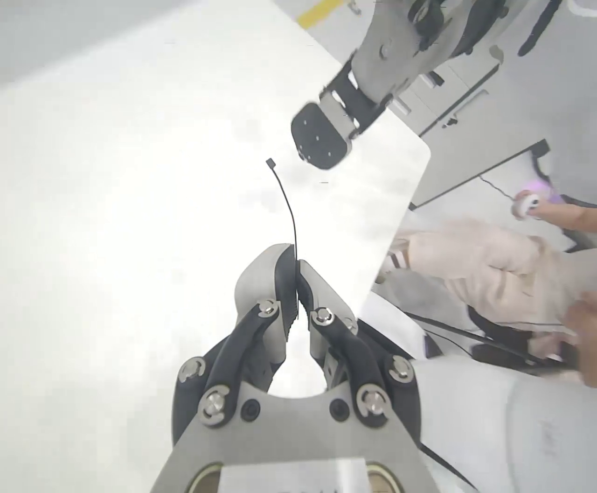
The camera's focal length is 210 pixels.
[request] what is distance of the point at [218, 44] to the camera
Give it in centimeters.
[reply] 38.6 centimeters
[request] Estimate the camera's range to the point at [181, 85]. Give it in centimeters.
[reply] 34.0 centimeters
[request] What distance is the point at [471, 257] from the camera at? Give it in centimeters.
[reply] 68.5 centimeters
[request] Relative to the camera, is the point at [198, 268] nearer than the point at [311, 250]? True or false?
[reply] true
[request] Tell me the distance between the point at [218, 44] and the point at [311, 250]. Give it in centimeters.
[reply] 42.0 centimeters
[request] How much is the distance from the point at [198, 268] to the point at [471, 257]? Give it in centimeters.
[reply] 82.4 centimeters
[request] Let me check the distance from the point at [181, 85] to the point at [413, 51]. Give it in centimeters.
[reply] 36.1 centimeters
